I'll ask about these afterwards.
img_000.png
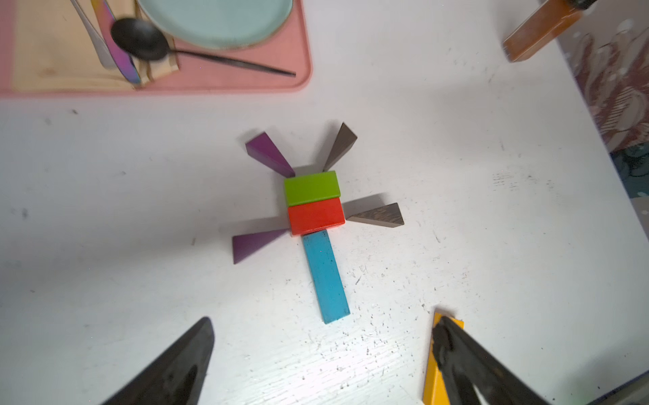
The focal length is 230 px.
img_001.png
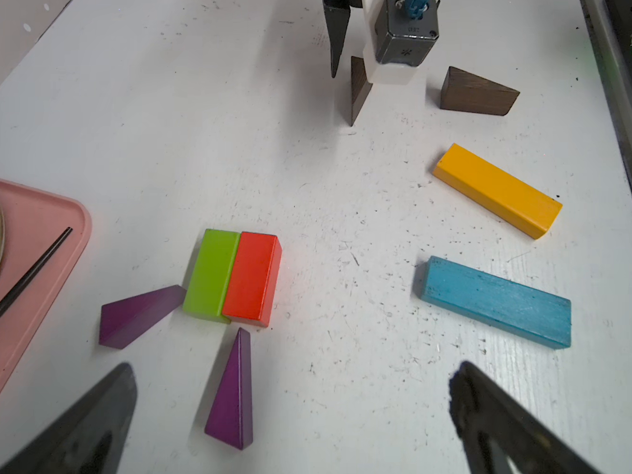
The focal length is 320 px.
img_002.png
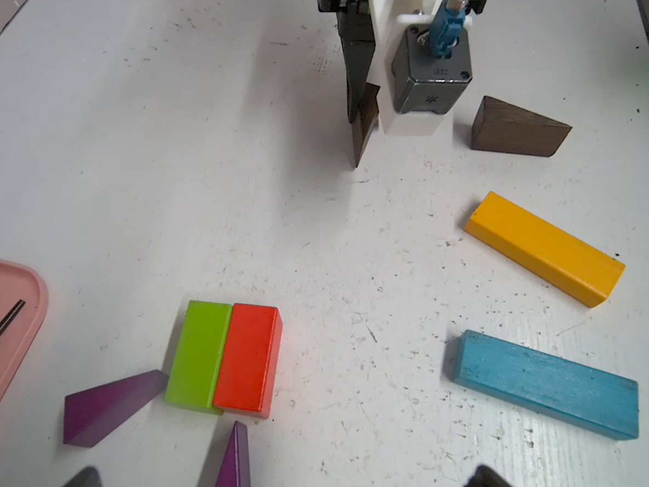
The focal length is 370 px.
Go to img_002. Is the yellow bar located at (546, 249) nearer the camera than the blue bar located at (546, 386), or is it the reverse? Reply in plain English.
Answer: Of the yellow bar located at (546, 249) and the blue bar located at (546, 386), the camera is closer to the blue bar.
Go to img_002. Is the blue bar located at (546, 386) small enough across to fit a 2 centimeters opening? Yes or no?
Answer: no
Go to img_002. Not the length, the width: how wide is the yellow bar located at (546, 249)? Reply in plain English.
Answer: The yellow bar located at (546, 249) is approximately 3.2 centimeters in width.
